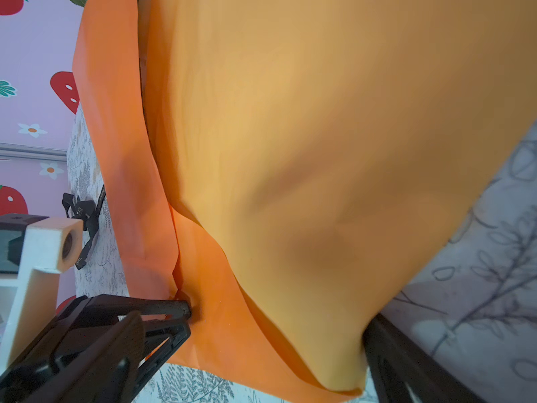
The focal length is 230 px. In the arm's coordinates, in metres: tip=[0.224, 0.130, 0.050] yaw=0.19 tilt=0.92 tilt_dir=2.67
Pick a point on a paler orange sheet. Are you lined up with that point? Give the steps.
Paler orange sheet: pixel (336, 121)
Spot straight below the gripper: (297, 301)
Gap right in the image: about 0.025 m
Gap up in the image: about 0.082 m
Image right, in the arm's axes = (cos(yaw), sin(yaw)) = (cos(0.19), sin(0.19)) = (0.982, 0.189)
Image up, in the arm's axes = (-sin(yaw), cos(yaw)) = (-0.189, 0.982)
Move = gap right * image right + gap up * image up = 0.025 * (0.982, 0.189) + 0.082 * (-0.189, 0.982) = (0.009, 0.085) m
Goal = tip + move = (0.224, 0.130) + (0.009, 0.085) = (0.233, 0.215) m
Length of the move = sqrt(0.009^2 + 0.085^2) = 0.085 m
Lined up (within 0.02 m)? 0.085 >= 0.02, so no
